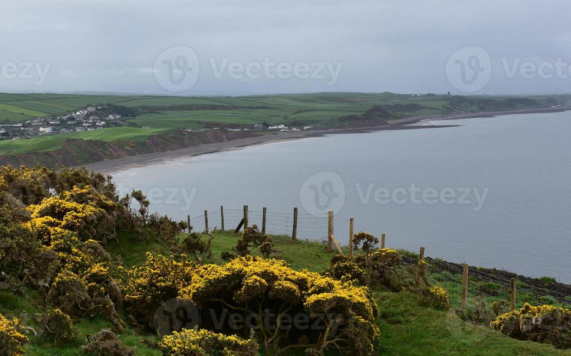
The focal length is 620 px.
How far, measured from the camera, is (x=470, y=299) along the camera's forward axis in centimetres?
3023

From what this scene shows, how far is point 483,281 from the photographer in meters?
37.9

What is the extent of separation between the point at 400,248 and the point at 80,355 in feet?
124

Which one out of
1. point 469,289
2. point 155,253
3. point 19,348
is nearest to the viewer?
point 19,348

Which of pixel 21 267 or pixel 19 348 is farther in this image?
pixel 21 267

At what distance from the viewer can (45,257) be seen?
62.9 feet

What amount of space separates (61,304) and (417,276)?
46.5 ft

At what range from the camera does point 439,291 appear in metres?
21.9

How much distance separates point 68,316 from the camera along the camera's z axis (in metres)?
16.6

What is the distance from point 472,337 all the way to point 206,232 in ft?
66.3

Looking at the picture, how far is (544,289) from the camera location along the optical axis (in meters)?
36.4

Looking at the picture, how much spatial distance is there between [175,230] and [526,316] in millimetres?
15441

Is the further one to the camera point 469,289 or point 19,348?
point 469,289

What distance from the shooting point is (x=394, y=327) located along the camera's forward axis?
20.4 metres

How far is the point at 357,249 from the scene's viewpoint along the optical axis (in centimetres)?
3640

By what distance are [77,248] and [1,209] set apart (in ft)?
11.5

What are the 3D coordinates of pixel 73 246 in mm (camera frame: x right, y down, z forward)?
(-7638, 2479, 21670)

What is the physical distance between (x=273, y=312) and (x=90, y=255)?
7072mm

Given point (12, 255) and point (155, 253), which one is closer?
point (12, 255)

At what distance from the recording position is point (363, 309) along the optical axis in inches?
753

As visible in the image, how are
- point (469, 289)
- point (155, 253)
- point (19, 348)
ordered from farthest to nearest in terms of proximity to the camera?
point (469, 289)
point (155, 253)
point (19, 348)

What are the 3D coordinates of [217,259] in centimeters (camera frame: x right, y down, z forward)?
(-308, 371, 2777)

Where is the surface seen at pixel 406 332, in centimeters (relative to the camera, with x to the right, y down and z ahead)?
(390, 503, 2002)
